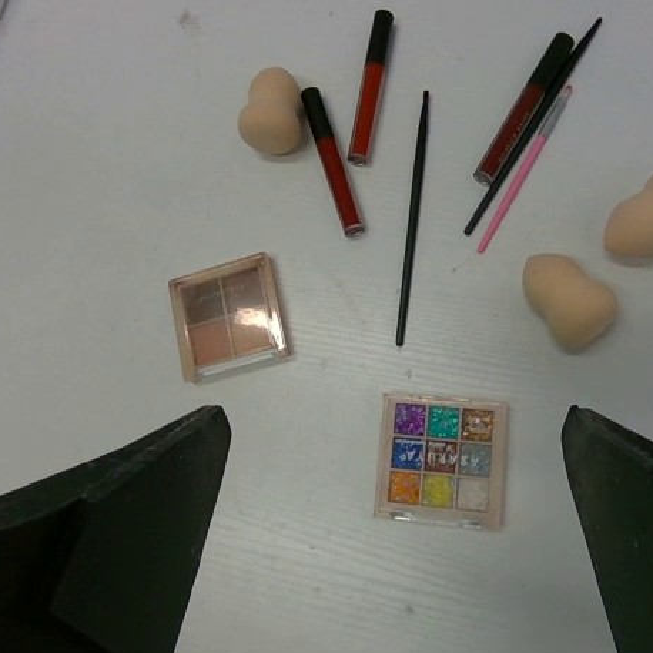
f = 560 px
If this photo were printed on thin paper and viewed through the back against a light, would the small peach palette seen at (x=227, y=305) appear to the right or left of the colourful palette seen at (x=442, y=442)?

Right.

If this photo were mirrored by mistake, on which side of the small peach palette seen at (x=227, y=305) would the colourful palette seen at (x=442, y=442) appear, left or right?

Left.

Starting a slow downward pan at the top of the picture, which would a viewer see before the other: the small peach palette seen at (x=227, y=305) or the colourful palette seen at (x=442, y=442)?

The small peach palette.

